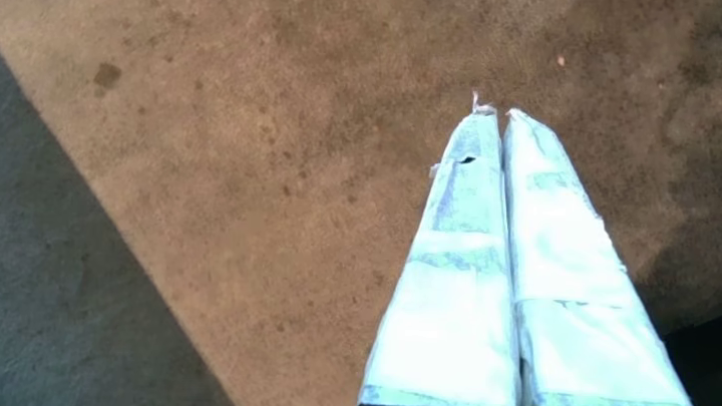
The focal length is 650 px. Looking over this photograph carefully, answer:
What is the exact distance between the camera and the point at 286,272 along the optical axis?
572 millimetres

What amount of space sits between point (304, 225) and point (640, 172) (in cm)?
27.6

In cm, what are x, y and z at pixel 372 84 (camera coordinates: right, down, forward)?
(1.0, -9.2, 50.4)

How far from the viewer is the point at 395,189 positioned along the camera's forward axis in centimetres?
53.2

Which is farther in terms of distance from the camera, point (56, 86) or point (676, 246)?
point (56, 86)

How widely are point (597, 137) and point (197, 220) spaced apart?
33.5cm

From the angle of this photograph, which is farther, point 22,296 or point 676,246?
point 22,296

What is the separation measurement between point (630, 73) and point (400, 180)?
0.648 ft

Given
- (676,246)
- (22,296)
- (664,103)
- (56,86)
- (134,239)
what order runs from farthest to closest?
(22,296) → (134,239) → (56,86) → (676,246) → (664,103)

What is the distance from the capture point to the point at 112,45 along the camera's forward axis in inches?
20.74

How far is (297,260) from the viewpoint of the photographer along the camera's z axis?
566mm

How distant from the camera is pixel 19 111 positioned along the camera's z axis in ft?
1.835

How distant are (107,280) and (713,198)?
0.515 meters

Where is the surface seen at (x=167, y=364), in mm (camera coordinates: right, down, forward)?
(-171, 145, 622)

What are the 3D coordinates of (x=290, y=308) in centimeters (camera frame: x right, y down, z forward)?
(-5.9, 9.1, 58.4)

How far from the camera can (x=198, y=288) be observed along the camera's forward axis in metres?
0.591

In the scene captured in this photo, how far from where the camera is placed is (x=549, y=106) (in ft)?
1.601

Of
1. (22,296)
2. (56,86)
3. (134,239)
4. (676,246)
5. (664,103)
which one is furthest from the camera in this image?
(22,296)

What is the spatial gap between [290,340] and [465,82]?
276mm

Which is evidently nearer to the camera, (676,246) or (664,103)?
(664,103)

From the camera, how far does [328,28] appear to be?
49.4 cm

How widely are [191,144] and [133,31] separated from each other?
97 mm

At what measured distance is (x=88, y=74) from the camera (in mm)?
538
